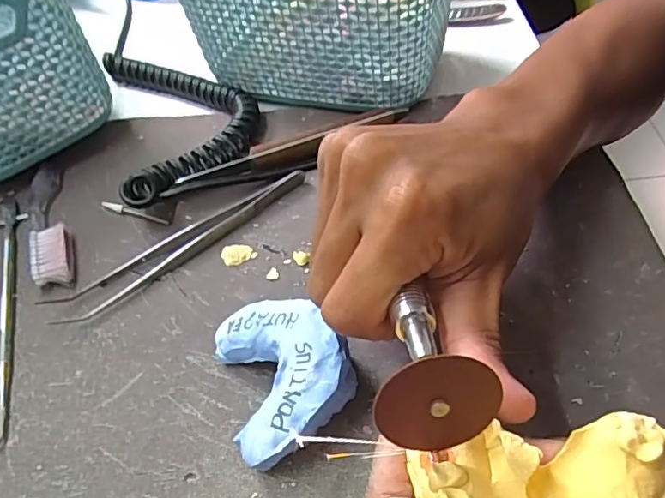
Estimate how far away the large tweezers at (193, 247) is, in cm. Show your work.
Edge pixels: (67, 323), (305, 176)
True span across the line of sight ≈ 14.8 cm
Apparent span = sqrt((305 - 67)^2 + (323 - 176)^2) = 280 px
Focal length ≈ 540 px
Distance = focal length * true span / apparent span = 540 * 14.8 / 280 = 28.5 cm
